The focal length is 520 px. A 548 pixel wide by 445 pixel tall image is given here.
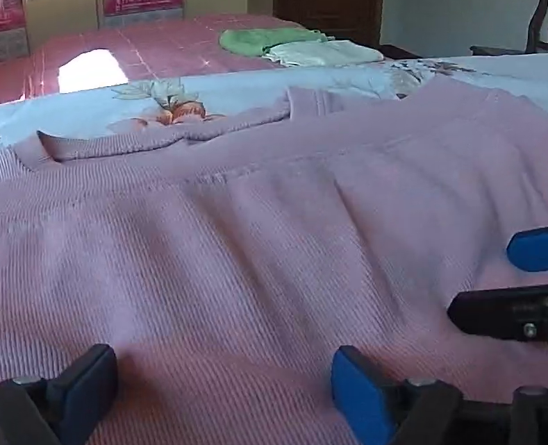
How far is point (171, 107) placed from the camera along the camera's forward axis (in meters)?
0.339

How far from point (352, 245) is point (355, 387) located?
8.2 cm

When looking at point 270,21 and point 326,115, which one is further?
point 270,21

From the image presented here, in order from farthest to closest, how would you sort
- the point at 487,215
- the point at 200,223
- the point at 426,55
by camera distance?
the point at 426,55, the point at 487,215, the point at 200,223

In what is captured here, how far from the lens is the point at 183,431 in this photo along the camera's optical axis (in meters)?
0.131

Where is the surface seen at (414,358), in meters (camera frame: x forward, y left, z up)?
(0.158, -0.046, -0.043)

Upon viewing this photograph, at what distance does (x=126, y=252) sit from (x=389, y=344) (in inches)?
3.93

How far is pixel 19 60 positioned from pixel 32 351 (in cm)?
175.9

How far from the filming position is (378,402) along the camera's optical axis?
0.109 m

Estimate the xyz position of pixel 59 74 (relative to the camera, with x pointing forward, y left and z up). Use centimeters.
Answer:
(126.5, 56.9, 40.3)

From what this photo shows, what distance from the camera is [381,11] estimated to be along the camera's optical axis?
3.341 m

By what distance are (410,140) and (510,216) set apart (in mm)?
80

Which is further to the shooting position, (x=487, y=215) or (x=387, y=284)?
(x=487, y=215)

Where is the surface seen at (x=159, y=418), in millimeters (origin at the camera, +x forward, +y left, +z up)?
(133, 31, -54)

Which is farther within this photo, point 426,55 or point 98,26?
point 426,55

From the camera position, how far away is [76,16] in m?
2.087

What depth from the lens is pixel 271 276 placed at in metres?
0.184

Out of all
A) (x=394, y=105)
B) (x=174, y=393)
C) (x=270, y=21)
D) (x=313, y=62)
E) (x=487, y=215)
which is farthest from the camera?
(x=270, y=21)

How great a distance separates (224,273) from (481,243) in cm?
11.6

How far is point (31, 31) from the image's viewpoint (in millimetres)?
2020

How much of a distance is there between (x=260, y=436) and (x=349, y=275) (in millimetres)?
74

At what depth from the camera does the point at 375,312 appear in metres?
0.174

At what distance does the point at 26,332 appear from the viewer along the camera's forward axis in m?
0.155
